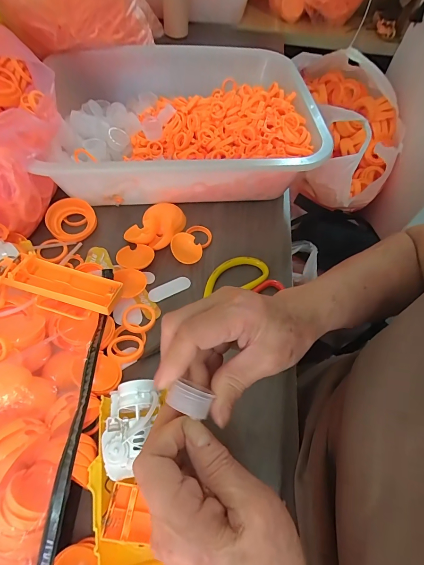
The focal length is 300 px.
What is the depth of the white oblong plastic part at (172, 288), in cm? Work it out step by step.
Edges: (148, 298), (189, 280)
Physical size ≈ 5.3 cm
Size in pixels = √((189 - 148)² + (298 - 280)²) = 45 px
Distance from the camera = focal length · physical size / size in pixels = 300 · 5.3 / 45 = 35.3 cm
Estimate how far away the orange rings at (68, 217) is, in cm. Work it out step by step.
Edges: (44, 221), (97, 221)
Physical size ≈ 6.8 cm
Size in pixels = 97 - 44 = 53 px
Distance from the camera = focal length · physical size / size in pixels = 300 · 6.8 / 53 = 38.5 cm
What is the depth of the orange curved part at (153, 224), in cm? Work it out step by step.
Edges: (175, 204), (136, 244)
Physical size ≈ 7.1 cm
Size in pixels = √((175 - 136)² + (244 - 204)²) = 56 px
Distance from the camera = focal length · physical size / size in pixels = 300 · 7.1 / 56 = 38.0 cm
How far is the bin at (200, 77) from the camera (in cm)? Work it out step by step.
Edges: (33, 163), (326, 161)
Physical size ≈ 43.5 cm
Size in pixels = √((326 - 33)² + (163 - 161)²) = 293 px
Distance from the camera = focal length · physical size / size in pixels = 300 · 43.5 / 293 = 44.5 cm
